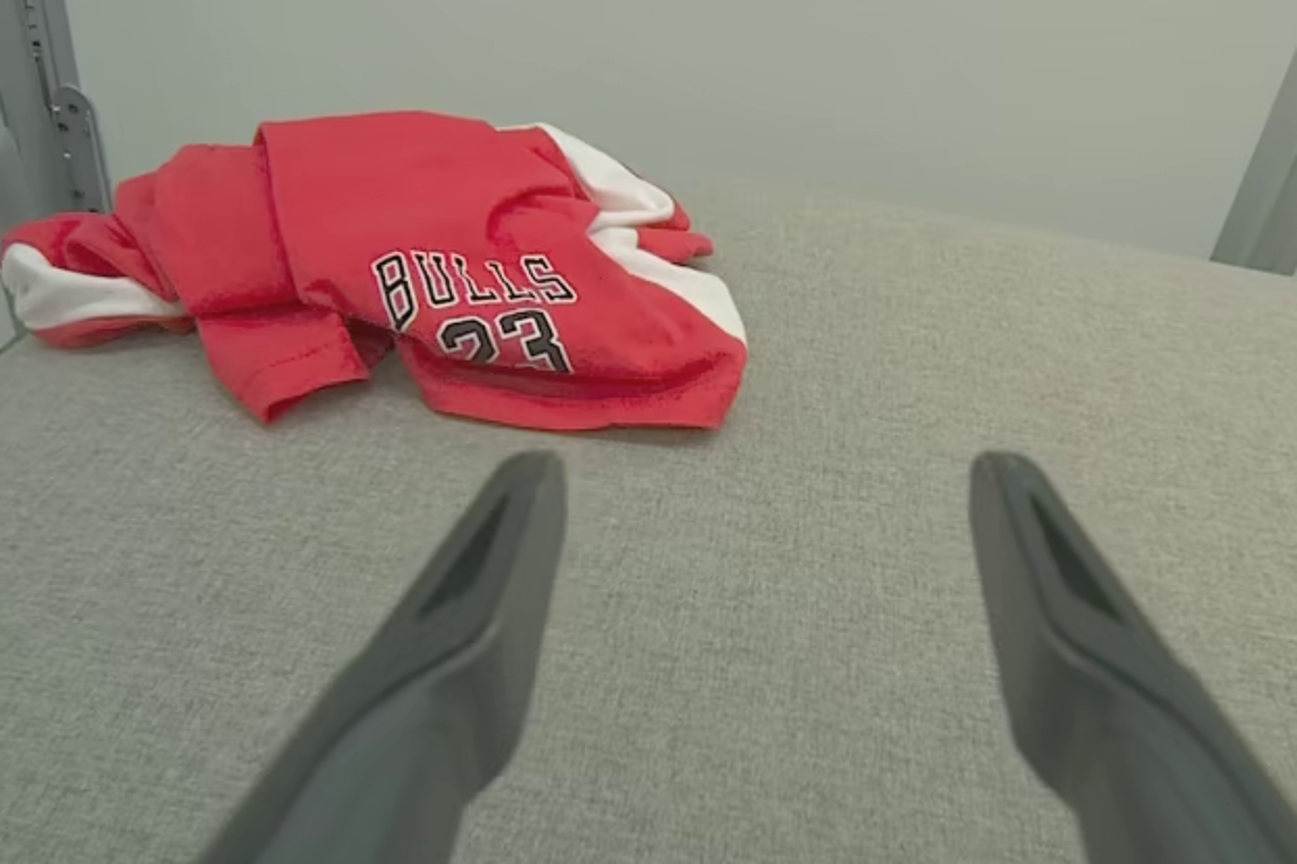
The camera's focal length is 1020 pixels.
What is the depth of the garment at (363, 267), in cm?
34.6
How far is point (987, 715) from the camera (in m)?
0.248
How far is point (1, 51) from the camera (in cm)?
75.2
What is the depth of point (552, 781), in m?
0.223
